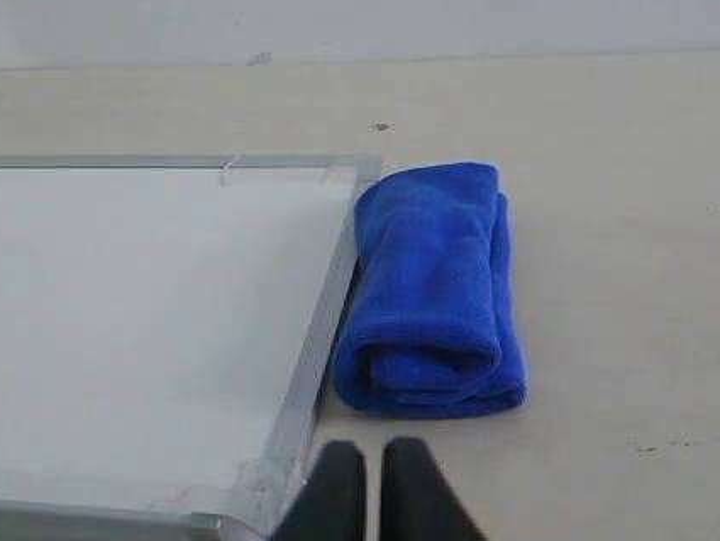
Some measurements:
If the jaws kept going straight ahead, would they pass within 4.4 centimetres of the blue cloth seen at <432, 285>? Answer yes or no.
no

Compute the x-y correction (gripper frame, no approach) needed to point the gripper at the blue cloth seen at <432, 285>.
It's 0.026 metres right and 0.056 metres down in the gripper's frame.

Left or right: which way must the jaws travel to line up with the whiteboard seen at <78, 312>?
Should be left.

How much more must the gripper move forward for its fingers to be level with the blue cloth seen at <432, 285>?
0.231 metres from the fingertips.

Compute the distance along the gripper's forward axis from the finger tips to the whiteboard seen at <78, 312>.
I'd say 0.290 metres.

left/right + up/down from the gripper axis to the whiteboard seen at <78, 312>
Shift 0.147 metres left and 0.093 metres down.

